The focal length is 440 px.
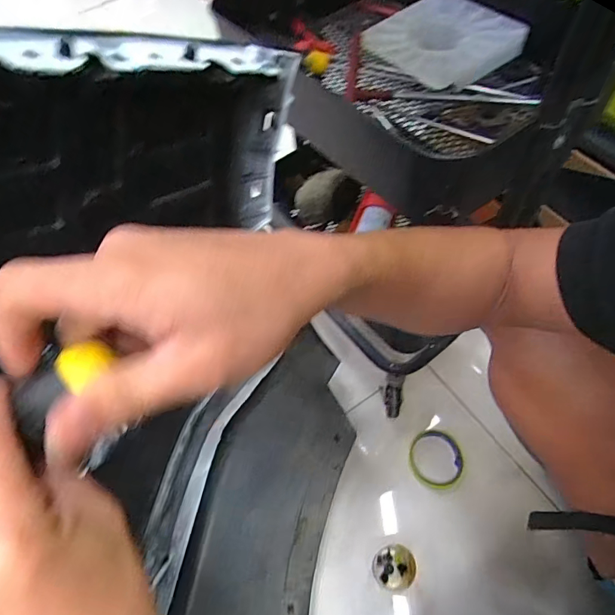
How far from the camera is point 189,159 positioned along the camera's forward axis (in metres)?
0.398

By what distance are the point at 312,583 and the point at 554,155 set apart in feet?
2.045

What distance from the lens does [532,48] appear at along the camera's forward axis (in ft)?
1.675

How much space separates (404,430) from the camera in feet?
2.387

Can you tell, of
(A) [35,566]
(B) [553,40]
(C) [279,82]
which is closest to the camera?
(A) [35,566]

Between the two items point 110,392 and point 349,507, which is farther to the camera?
point 349,507

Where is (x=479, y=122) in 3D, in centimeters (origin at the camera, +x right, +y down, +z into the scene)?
(19.5, -21.1, 49.1)

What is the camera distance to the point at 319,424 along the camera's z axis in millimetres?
678

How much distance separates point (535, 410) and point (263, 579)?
443 millimetres

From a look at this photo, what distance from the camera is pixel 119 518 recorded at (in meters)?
0.208

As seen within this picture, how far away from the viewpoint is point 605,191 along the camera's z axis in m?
0.805

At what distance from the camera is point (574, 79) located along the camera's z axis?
34.9 cm

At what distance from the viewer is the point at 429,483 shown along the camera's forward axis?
0.696 metres

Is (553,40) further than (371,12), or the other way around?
(371,12)

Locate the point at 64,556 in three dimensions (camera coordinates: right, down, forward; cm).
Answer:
(-9.2, 9.4, 16.7)

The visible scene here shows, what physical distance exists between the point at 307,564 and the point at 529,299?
0.494 meters

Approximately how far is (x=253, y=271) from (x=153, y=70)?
0.660ft

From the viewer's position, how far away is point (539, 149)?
407 mm

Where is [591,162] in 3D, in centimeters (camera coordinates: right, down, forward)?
(49.5, -25.2, 75.4)

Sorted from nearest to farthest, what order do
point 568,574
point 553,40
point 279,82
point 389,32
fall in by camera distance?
point 279,82 → point 553,40 → point 389,32 → point 568,574

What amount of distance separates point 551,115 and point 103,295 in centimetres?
38.4

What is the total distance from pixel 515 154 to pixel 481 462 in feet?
1.633

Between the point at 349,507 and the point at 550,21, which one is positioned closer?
the point at 550,21
